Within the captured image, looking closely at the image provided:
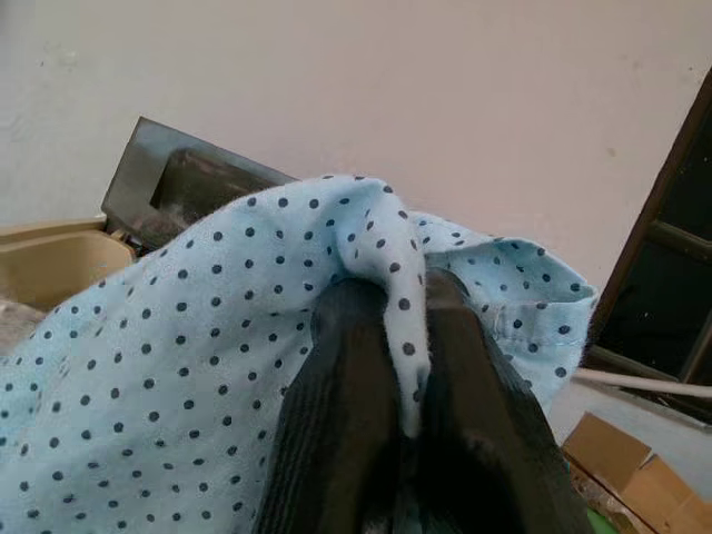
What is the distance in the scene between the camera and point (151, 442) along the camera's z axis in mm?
86

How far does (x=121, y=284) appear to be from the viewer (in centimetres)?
9.6

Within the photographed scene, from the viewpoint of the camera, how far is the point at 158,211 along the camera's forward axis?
1.796 ft

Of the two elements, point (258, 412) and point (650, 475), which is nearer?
point (258, 412)

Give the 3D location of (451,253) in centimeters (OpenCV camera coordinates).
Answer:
(2.1, -0.2, 10.1)

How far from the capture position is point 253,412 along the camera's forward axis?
9.2 cm

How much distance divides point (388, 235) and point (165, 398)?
0.053m

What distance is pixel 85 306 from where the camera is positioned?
9.9 centimetres

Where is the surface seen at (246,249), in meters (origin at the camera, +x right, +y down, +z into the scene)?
(-0.022, -0.003, 0.086)

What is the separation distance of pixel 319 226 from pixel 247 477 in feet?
0.176

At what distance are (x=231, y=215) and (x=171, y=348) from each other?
2.8 cm

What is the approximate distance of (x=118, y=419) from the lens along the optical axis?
0.275ft

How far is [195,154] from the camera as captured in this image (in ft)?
1.755

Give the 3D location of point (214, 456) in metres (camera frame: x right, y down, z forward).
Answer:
(-0.029, 0.039, 0.090)

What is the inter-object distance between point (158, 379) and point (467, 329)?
0.059m

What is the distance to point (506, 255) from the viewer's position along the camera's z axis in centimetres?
10.1

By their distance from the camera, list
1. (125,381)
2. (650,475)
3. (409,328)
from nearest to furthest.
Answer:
(409,328), (125,381), (650,475)

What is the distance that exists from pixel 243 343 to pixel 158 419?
21 millimetres

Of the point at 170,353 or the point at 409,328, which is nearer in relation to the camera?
the point at 409,328

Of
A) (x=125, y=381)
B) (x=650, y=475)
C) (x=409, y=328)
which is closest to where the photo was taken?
(x=409, y=328)

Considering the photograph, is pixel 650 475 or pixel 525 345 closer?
pixel 525 345

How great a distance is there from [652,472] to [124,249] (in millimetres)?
859

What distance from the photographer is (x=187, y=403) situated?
87 millimetres
